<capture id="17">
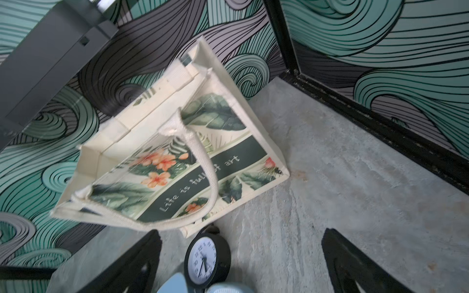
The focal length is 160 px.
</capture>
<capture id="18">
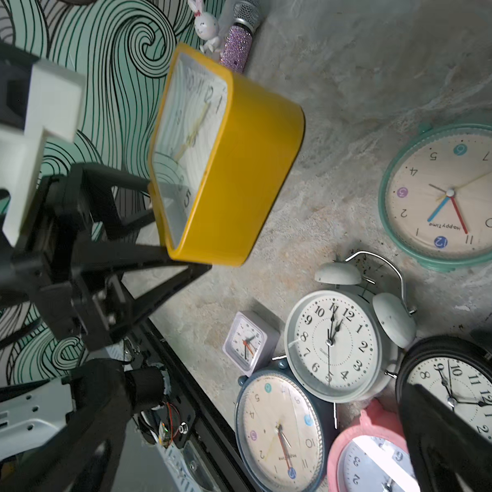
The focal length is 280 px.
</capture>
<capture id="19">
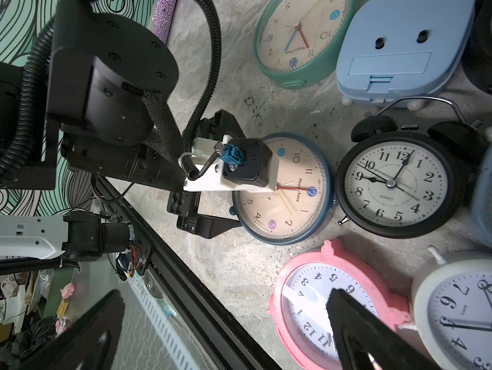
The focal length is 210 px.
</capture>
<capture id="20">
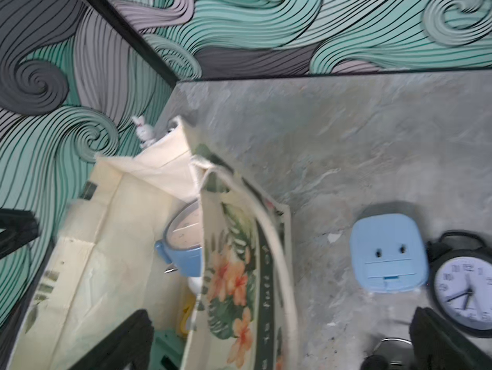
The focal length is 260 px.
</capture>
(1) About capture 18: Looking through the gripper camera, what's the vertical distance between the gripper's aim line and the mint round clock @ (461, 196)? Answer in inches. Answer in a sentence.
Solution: Offset is 0.5in up.
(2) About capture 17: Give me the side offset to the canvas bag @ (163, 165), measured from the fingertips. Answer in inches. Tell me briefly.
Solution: 4.4in left to line up with the canvas bag @ (163, 165).
